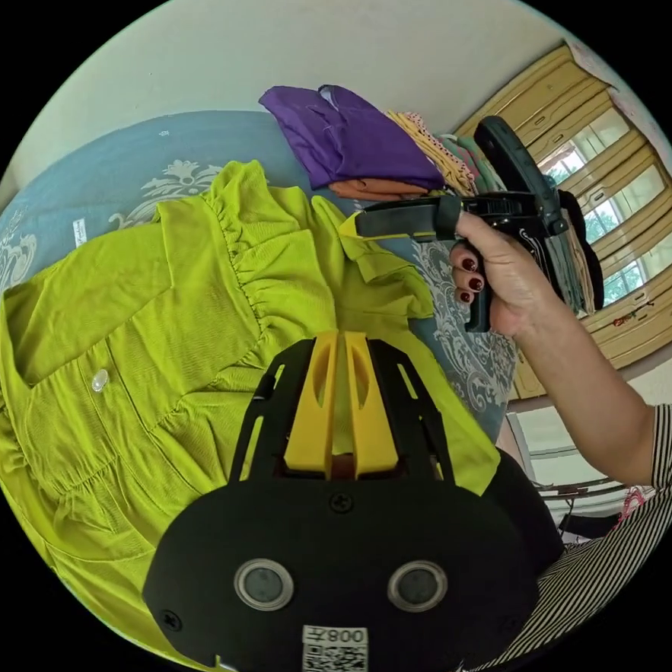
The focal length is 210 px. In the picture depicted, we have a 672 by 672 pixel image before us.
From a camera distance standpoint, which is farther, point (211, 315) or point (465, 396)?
point (465, 396)

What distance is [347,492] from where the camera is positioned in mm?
48

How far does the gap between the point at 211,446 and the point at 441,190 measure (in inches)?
29.23

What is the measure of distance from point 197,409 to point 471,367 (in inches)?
17.93

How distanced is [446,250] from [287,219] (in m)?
0.46

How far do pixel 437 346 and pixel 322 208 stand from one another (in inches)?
11.75

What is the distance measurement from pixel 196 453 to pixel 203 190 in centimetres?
35.4

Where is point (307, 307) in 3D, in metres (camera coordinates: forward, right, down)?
(0.238, -0.032, -0.033)

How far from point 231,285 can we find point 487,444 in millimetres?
459

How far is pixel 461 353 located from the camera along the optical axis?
0.38 metres

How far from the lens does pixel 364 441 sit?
6.7 centimetres

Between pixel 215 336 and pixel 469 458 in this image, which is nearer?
pixel 215 336

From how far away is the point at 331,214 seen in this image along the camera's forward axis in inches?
11.47

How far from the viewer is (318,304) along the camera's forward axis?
242 millimetres

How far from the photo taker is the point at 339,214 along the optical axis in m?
0.30

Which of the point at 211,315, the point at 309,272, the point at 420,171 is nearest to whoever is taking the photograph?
the point at 211,315

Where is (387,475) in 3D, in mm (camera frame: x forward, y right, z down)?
(60, 17, 45)

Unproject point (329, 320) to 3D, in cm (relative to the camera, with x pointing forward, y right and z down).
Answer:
(24.1, -0.7, -1.8)

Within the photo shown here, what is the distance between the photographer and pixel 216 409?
0.17m

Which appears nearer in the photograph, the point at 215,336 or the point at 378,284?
the point at 215,336

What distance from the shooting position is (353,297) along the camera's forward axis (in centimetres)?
27.7

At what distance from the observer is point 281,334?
224 millimetres

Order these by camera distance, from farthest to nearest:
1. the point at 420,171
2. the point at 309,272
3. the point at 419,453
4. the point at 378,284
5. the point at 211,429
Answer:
1. the point at 420,171
2. the point at 378,284
3. the point at 309,272
4. the point at 211,429
5. the point at 419,453
